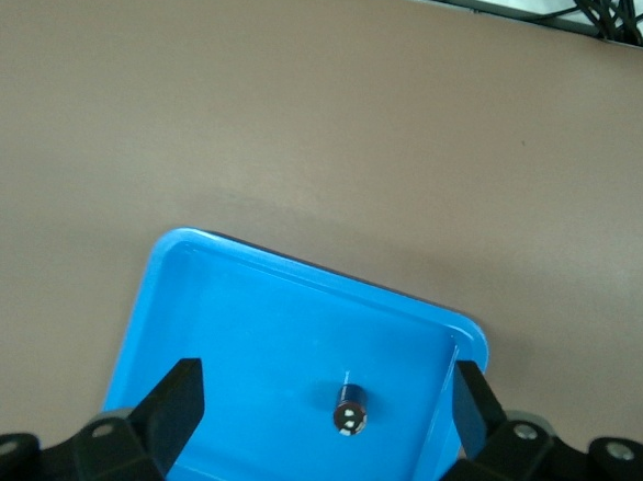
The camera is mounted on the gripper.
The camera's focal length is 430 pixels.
Find the tray. Give the pixel, then the depth in m. Answer 'missing' if you can't see it.
(273, 274), 0.43 metres
